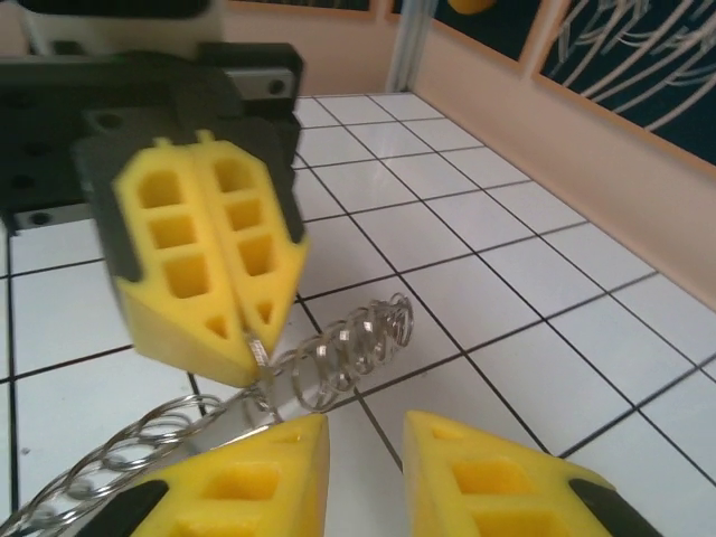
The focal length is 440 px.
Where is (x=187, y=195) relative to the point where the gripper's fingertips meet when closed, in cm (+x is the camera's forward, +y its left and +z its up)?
(2.2, 4.6, 5.5)

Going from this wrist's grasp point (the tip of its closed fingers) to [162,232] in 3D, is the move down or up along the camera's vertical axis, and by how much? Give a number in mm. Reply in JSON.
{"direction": "up", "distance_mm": 45}

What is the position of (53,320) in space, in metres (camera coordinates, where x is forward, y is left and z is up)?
(0.314, 0.218, -0.034)

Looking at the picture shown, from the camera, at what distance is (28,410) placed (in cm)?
26.5

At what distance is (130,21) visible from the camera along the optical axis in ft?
0.42

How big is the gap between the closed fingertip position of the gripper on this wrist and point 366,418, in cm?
21.8

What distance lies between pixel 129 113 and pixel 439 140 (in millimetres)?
593

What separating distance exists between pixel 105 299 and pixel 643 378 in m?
0.44

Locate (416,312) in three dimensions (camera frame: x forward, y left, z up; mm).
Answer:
(385, -51, -34)

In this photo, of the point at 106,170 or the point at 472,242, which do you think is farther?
the point at 472,242

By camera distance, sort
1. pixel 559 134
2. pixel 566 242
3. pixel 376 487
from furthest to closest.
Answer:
pixel 559 134 > pixel 566 242 > pixel 376 487

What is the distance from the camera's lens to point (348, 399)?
309mm

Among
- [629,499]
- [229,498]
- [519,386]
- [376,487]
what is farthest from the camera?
[519,386]

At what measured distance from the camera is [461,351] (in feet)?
1.19

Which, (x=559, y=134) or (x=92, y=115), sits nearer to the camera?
(x=92, y=115)

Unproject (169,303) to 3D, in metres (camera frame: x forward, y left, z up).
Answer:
(0.105, 0.045, -0.007)

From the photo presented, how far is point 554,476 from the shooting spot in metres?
0.06

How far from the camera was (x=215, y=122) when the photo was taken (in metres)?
0.12

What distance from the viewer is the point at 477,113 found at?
731 millimetres

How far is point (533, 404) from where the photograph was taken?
33.3 cm

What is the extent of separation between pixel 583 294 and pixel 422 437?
427mm

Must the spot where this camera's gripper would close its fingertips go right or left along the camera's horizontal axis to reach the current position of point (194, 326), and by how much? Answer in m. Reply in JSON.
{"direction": "left", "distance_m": 0.042}

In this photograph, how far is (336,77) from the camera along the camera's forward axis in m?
0.79

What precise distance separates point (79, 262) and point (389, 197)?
1.047 feet

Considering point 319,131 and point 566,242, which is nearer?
point 566,242

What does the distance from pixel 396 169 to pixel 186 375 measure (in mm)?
379

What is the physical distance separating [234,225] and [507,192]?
51.7 centimetres
